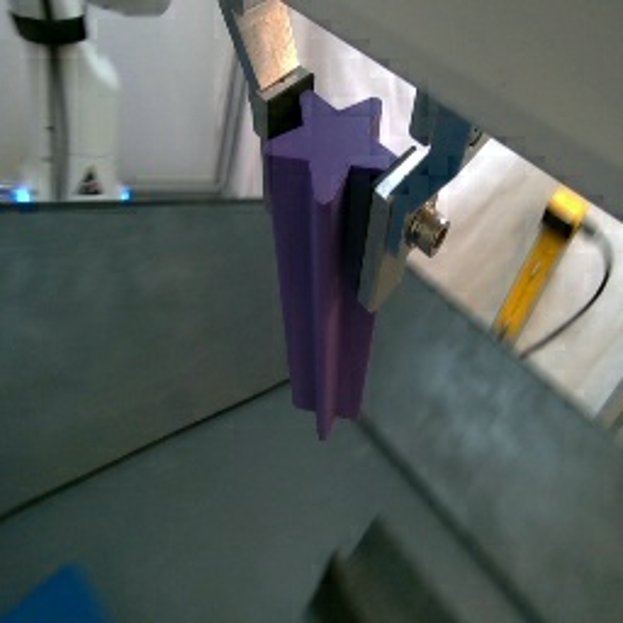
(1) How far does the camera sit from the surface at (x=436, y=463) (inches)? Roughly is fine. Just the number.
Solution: 21
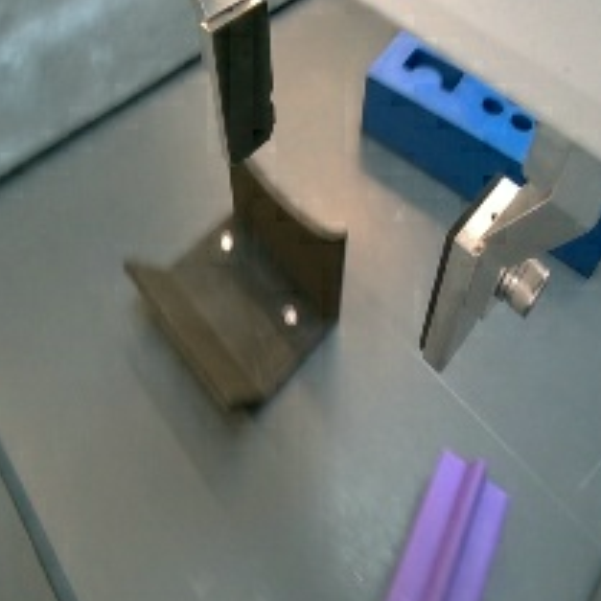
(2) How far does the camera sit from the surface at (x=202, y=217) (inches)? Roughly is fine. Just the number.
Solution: 16
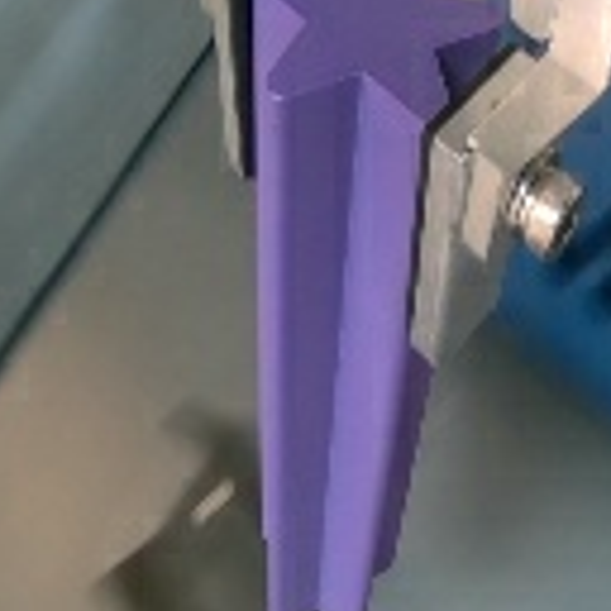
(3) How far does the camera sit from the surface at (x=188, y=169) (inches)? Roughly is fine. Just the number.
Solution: 21
